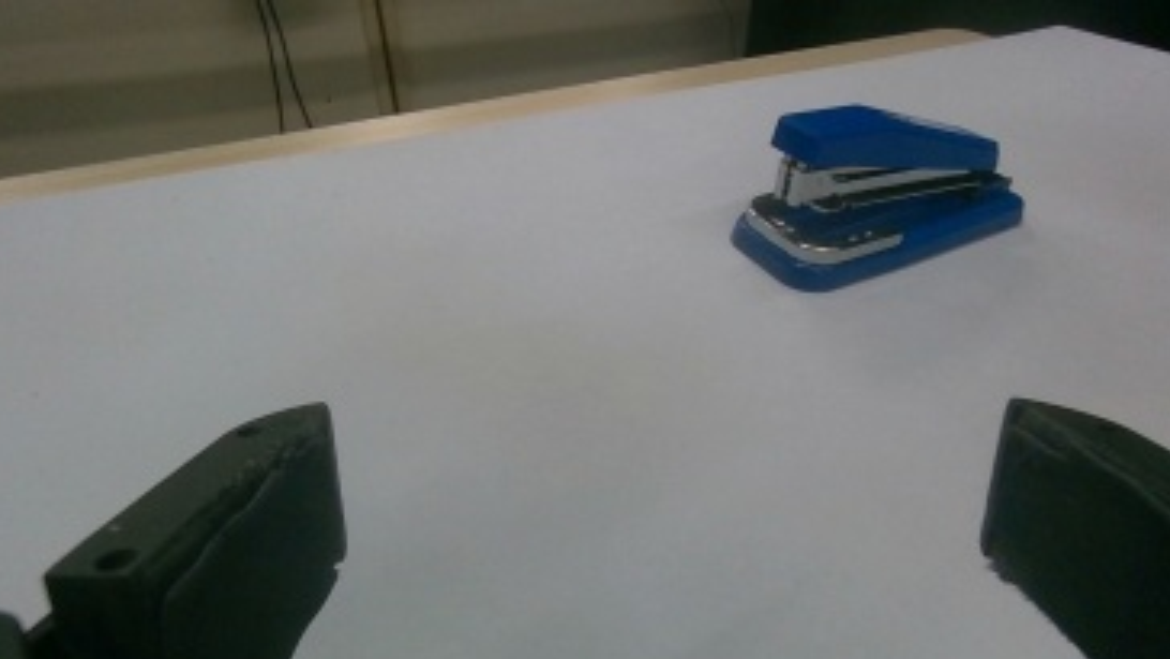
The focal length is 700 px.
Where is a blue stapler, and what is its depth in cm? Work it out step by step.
Position in the image: (891, 191)
Endpoints: (739, 226), (992, 141)
Apparent span = √((992 - 739)² + (226 - 141)²) = 267 px
True span ≈ 11.4 cm
Distance from the camera = focal length × true span / apparent span = 700 × 11.4 / 267 = 29.9 cm
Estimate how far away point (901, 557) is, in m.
0.183
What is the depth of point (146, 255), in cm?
29.6
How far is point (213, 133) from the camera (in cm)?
127.4
